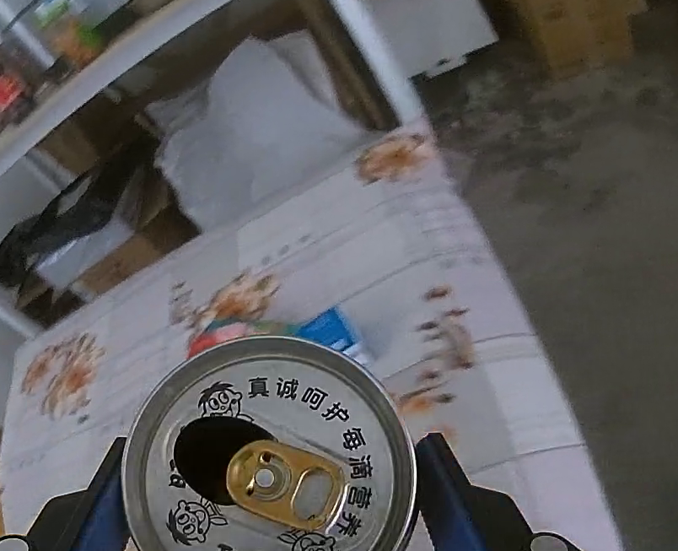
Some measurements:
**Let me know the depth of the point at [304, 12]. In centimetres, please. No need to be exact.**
Approximately 133 centimetres.

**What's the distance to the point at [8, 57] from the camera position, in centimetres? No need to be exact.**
Approximately 72 centimetres.

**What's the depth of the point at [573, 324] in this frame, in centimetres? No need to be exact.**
Approximately 84 centimetres.

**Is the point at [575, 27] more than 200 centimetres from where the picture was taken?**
No.

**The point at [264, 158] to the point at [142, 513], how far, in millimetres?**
Approximately 1334 millimetres.

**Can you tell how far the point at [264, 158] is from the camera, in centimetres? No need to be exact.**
Approximately 136 centimetres.

